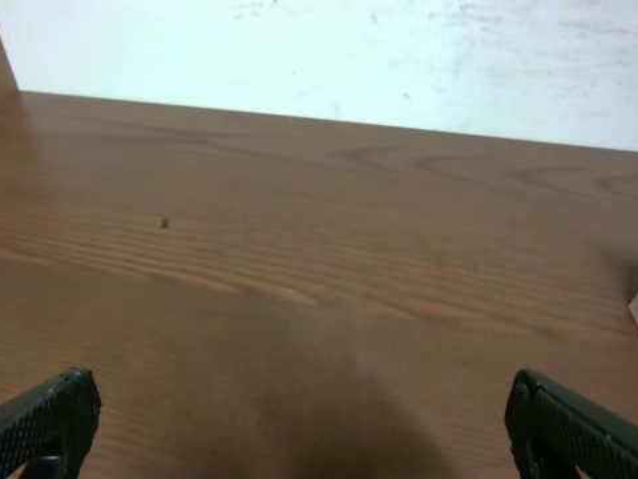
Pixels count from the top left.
- Between the spot at x=384, y=433 and the spot at x=565, y=370, what's closest to the camera?
= spot at x=384, y=433
- For the log: distance between the spot at x=313, y=454 and the spot at x=391, y=39? (Unit: m) Number only.
= 0.474
- Kindly provide the distance between the spot at x=317, y=411 and the spot at x=384, y=433. (Unit: m) Number only.
= 0.041
- Would you say the spot at x=436, y=233 sits under 0.7 metres away from the camera? Return a boolean.
= true
- Depth of the spot at x=391, y=39 minus depth of the spot at x=313, y=454? (Unit: m) Number only.
= 0.291
